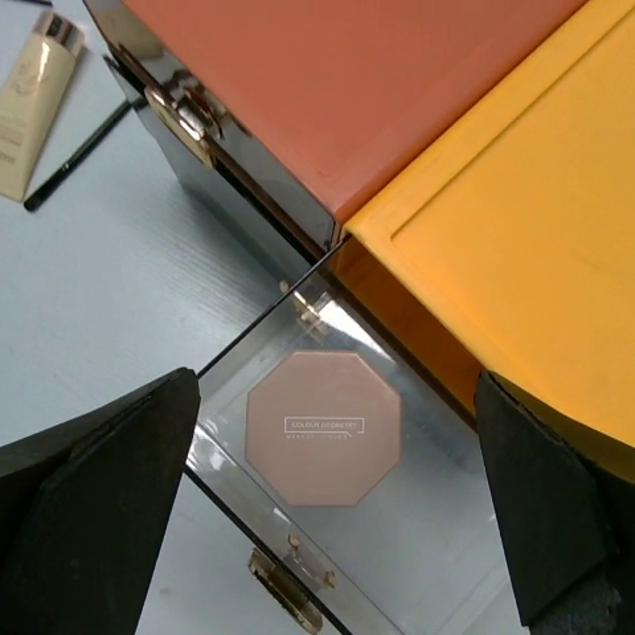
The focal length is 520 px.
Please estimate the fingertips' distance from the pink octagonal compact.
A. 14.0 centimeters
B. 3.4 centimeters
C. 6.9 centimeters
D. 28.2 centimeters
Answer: C. 6.9 centimeters
